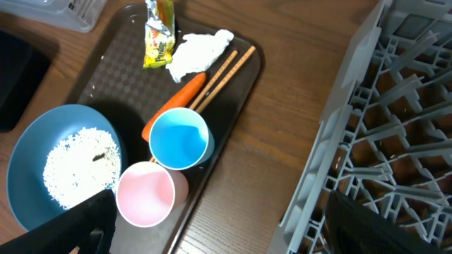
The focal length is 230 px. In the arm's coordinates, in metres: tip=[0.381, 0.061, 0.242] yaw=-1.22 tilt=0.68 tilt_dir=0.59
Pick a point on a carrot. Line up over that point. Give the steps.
Carrot: pixel (182, 97)
Spot straight below the gripper: (255, 188)
Gap right in the picture ~ -0.108 m
Gap up in the picture ~ 0.135 m
Picture right, in the arm's axes = (cos(yaw), sin(yaw)) = (cos(-1.22), sin(-1.22)) = (0.344, -0.939)
Picture up, in the arm's axes = (-sin(yaw), cos(yaw)) = (0.939, 0.344)
Move = gap right * picture right + gap up * picture up = -0.108 * (0.344, -0.939) + 0.135 * (0.939, 0.344) = (0.090, 0.148) m
New position = tip + move = (0.381, 0.061) + (0.090, 0.148) = (0.471, 0.209) m
Length of the move = sqrt(0.090**2 + 0.148**2) = 0.173 m
Lined up before moving (within 0.02 m)? 0.173 >= 0.02, so no
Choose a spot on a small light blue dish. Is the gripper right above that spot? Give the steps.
Small light blue dish: pixel (33, 207)
Spot straight below the gripper: (255, 188)
Gap right in the picture ~ -0.343 m
Gap up in the picture ~ -0.034 m
Picture right, in the arm's axes = (cos(yaw), sin(yaw)) = (cos(-1.22), sin(-1.22)) = (0.344, -0.939)
Picture up, in the arm's axes = (-sin(yaw), cos(yaw)) = (0.939, 0.344)
Move = gap right * picture right + gap up * picture up = -0.343 * (0.344, -0.939) + (-0.034) * (0.939, 0.344) = (-0.150, 0.310) m
New position = tip + move = (0.381, 0.061) + (-0.150, 0.310) = (0.231, 0.371) m
Length of the move = sqrt((-0.150)**2 + 0.310**2) = 0.344 m
Lined up (within 0.02 m)? 0.344 >= 0.02, so no
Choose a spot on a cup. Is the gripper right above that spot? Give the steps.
Cup: pixel (152, 187)
Spot straight below the gripper: (255, 188)
Gap right in the picture ~ -0.127 m
Gap up in the picture ~ 0.001 m
Picture right, in the arm's axes = (cos(yaw), sin(yaw)) = (cos(-1.22), sin(-1.22)) = (0.344, -0.939)
Picture up, in the arm's axes = (-sin(yaw), cos(yaw)) = (0.939, 0.344)
Move = gap right * picture right + gap up * picture up = -0.127 * (0.344, -0.939) + 0.001 * (0.939, 0.344) = (-0.043, 0.120) m
New position = tip + move = (0.381, 0.061) + (-0.043, 0.120) = (0.338, 0.181) m
Length of the move = sqrt((-0.043)**2 + 0.120**2) = 0.127 m
Lined up (within 0.02 m)? 0.127 >= 0.02, so no
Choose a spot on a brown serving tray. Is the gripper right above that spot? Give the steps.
Brown serving tray: pixel (126, 90)
Spot straight below the gripper: (255, 188)
Gap right in the picture ~ -0.222 m
Gap up in the picture ~ 0.162 m
Picture right, in the arm's axes = (cos(yaw), sin(yaw)) = (cos(-1.22), sin(-1.22)) = (0.344, -0.939)
Picture up, in the arm's axes = (-sin(yaw), cos(yaw)) = (0.939, 0.344)
Move = gap right * picture right + gap up * picture up = -0.222 * (0.344, -0.939) + 0.162 * (0.939, 0.344) = (0.076, 0.264) m
New position = tip + move = (0.381, 0.061) + (0.076, 0.264) = (0.457, 0.325) m
Length of the move = sqrt(0.076**2 + 0.264**2) = 0.275 m
Lined up (within 0.02 m)? 0.275 >= 0.02, so no
